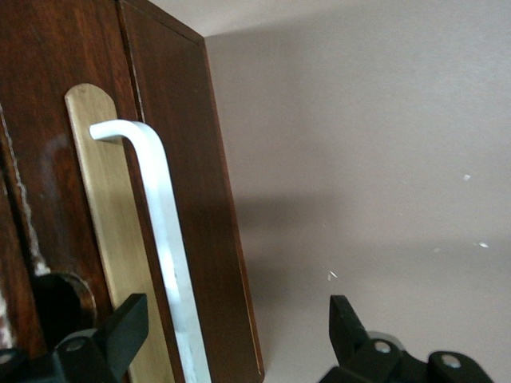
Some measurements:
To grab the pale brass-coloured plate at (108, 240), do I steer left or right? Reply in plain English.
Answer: Pretty sure it's left.
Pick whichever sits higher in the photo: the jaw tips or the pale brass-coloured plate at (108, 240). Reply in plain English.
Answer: The pale brass-coloured plate at (108, 240) is higher in the photo.
